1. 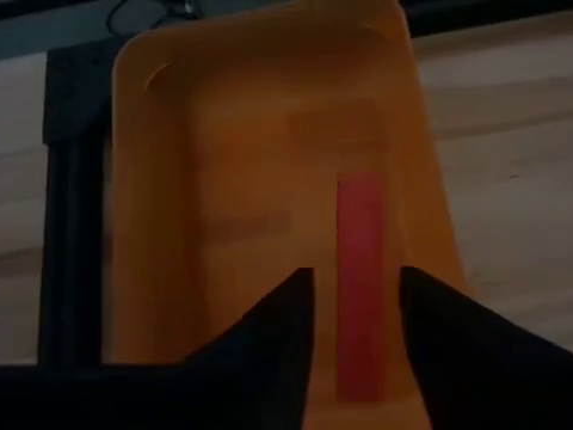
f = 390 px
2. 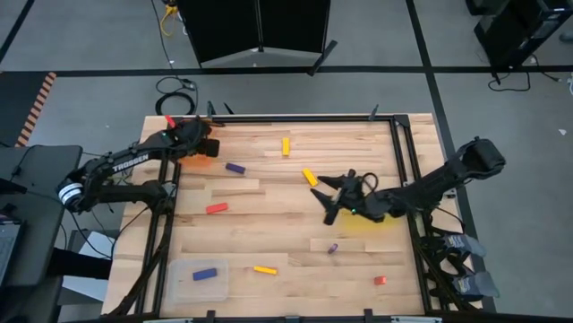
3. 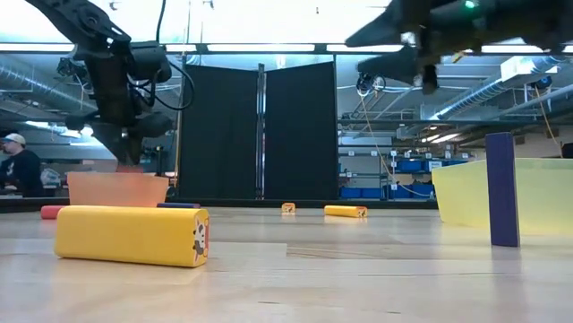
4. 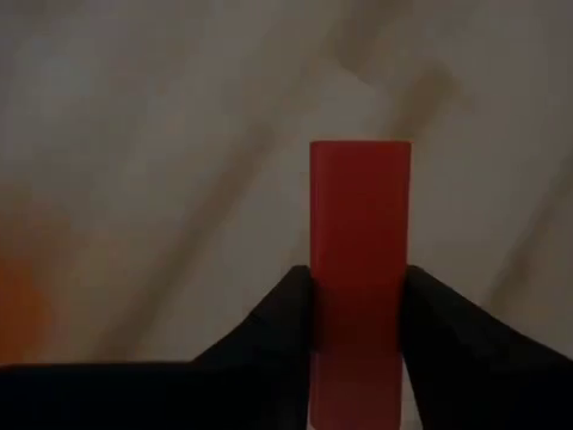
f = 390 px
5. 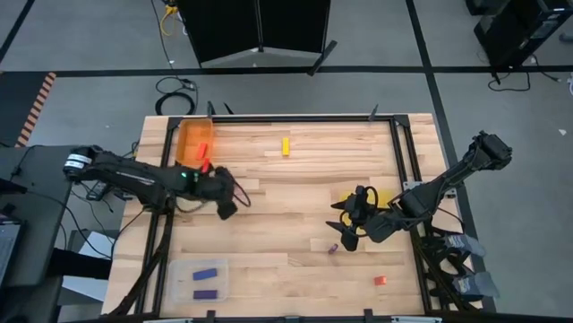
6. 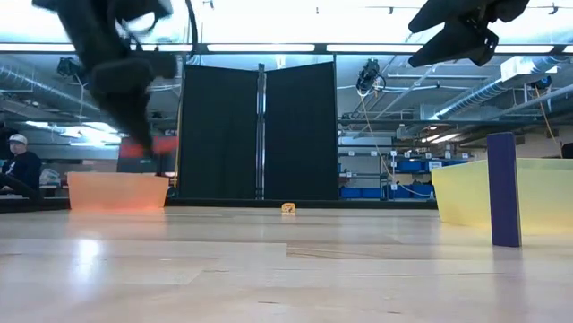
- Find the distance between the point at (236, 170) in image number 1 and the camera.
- 22.6cm
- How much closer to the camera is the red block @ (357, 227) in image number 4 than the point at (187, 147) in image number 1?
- 14.2cm
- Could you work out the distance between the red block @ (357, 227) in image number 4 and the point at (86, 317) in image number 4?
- 19.3cm
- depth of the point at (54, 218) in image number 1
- 24.0cm
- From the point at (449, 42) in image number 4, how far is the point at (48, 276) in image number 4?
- 26.1cm
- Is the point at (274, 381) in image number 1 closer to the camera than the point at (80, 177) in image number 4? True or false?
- True
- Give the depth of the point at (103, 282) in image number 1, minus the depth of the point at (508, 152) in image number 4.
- 3.9cm
